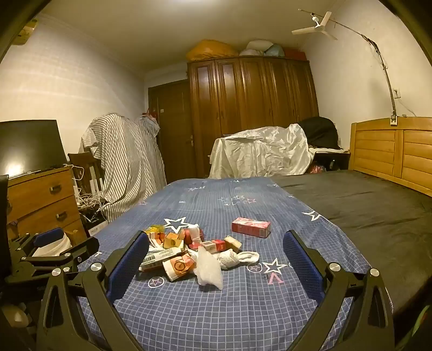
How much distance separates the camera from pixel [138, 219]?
Somewhere near 671 millimetres.
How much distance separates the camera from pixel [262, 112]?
Somewhere near 2046 millimetres.
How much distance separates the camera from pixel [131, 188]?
Somewhere near 1480 millimetres.
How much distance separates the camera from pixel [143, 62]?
Somewhere near 2023 millimetres.
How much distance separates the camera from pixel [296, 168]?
Somewhere near 1539 millimetres.
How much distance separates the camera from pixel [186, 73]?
Somewhere near 2386 millimetres.
